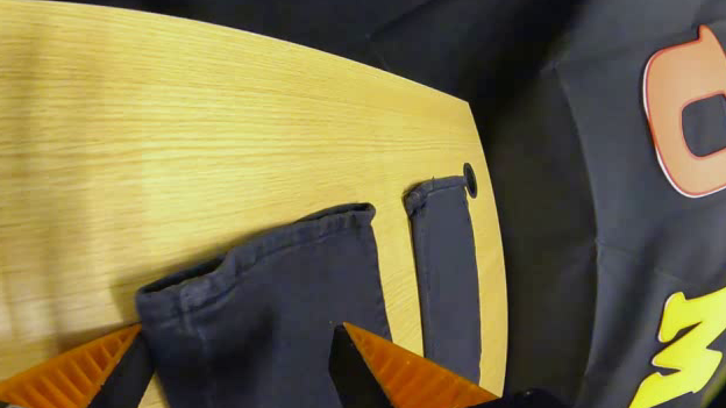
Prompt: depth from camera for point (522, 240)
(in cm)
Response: roughly 63.8 cm

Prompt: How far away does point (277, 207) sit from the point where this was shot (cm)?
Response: roughly 20.0 cm

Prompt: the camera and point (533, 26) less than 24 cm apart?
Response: no

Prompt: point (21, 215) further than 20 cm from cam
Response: no

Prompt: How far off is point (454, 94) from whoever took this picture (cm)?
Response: roughly 68.3 cm

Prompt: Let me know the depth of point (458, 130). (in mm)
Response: roughly 529 mm

